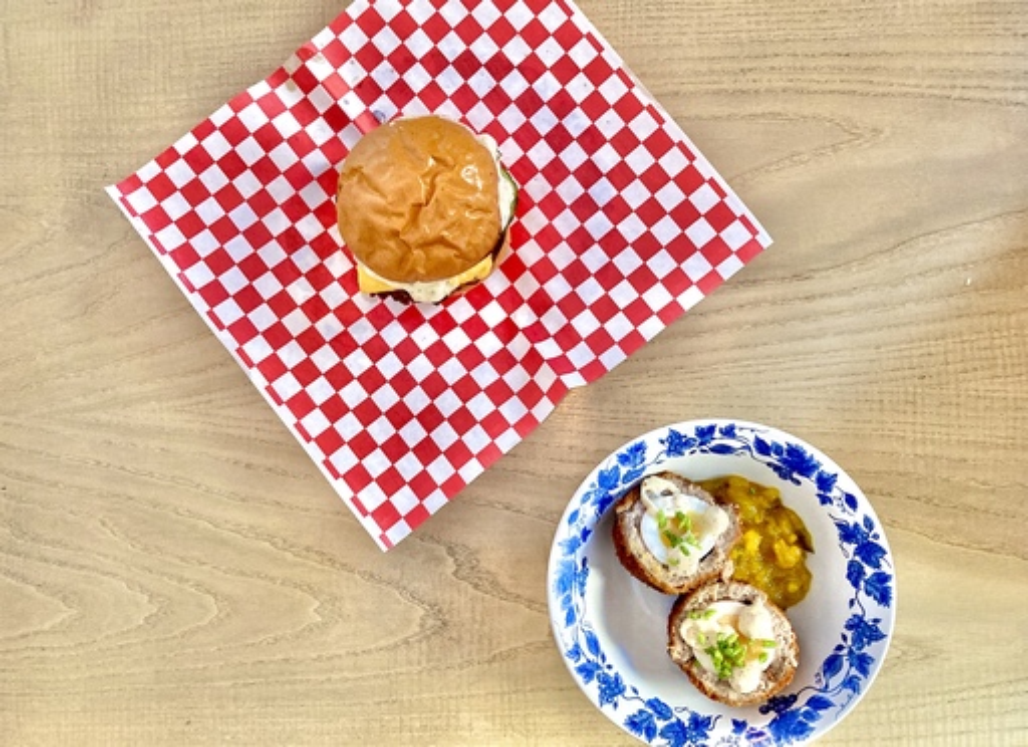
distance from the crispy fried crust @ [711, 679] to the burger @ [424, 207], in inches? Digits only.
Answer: 12.5
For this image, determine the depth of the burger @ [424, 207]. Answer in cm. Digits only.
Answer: 95.1
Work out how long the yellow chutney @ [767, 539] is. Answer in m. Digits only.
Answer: 0.084
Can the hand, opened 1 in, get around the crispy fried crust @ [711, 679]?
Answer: nope
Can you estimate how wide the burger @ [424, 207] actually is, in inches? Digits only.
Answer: 4.2
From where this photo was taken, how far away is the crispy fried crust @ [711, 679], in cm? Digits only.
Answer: 94.3
